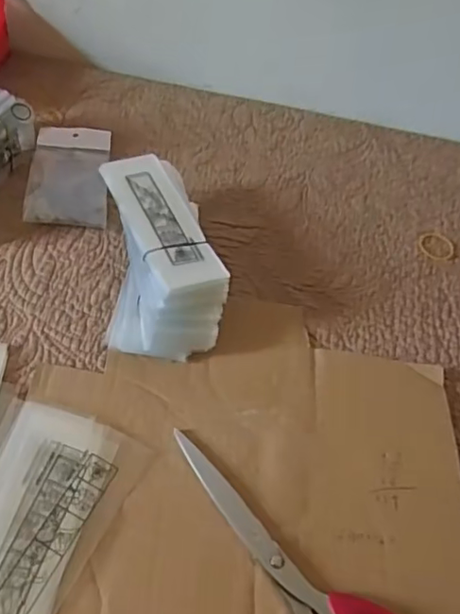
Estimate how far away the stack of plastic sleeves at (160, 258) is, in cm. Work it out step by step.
Opposite edges: (159, 157), (169, 359)
True size ≈ 15.7 cm
Size in the image = √((169 − 159)² + (359 − 157)²) = 202 px
Focal length ≈ 580 px
Distance = focal length × true size ÷ size in the image = 580 × 15.7 ÷ 202 = 45.1 cm
